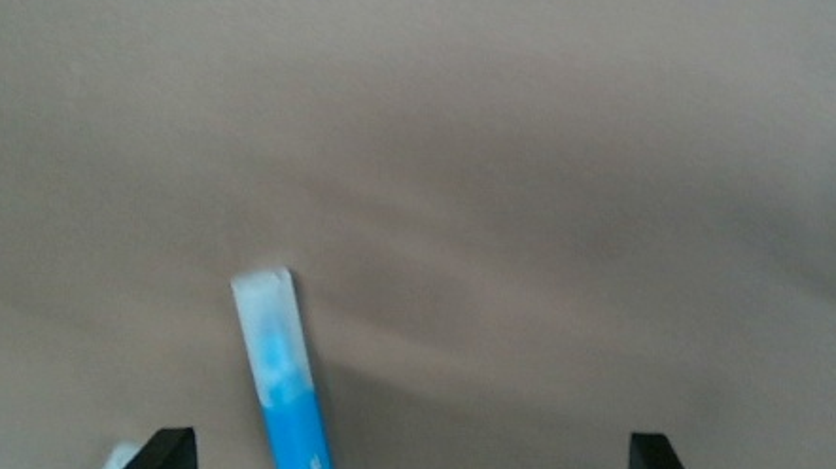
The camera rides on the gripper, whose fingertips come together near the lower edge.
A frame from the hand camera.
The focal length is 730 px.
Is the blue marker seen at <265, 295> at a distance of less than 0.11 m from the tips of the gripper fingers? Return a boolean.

True

